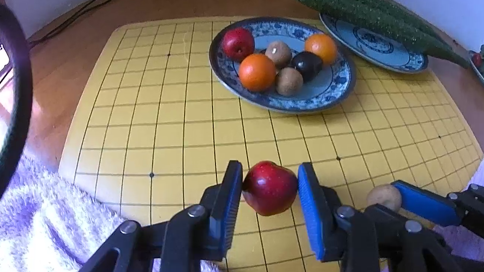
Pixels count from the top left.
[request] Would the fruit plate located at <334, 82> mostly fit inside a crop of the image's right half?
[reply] yes
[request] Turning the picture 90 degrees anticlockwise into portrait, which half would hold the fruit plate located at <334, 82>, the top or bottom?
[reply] top
